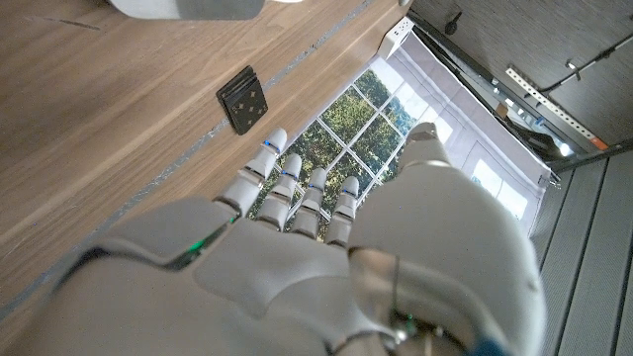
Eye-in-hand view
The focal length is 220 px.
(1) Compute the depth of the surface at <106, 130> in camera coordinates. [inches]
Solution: 8.7 inches.
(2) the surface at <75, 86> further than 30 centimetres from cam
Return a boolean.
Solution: False
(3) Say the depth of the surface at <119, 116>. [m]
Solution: 0.224 metres.
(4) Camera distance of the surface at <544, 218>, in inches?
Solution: 33.7 inches.
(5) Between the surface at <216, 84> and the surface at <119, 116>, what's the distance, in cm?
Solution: 11.7 centimetres.
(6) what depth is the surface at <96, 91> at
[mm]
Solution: 194 millimetres.
